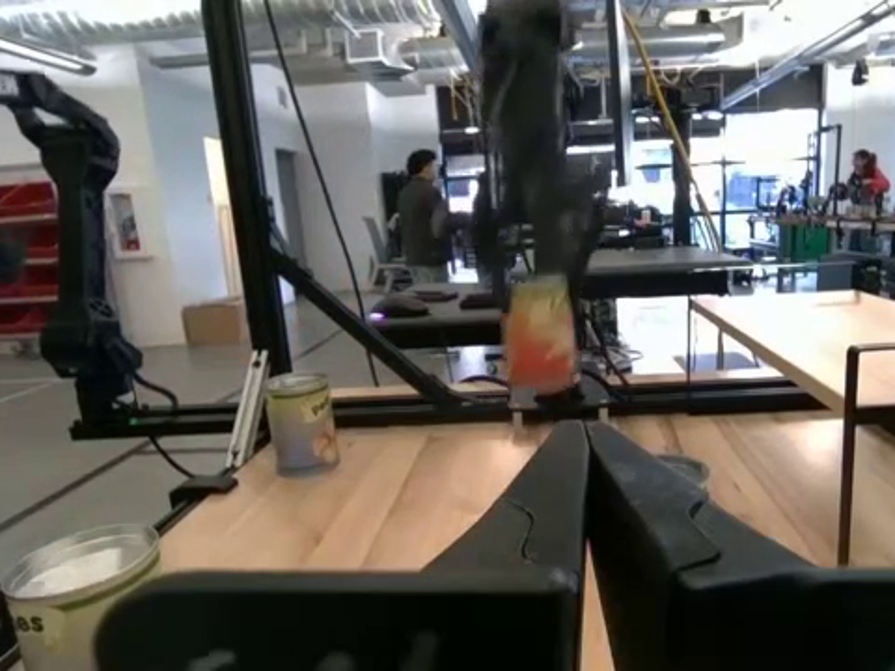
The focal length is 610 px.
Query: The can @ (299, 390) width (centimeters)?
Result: 6.1 centimeters
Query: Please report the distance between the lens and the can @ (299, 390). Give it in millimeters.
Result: 622 millimeters
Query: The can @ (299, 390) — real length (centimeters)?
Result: 10.8 centimeters
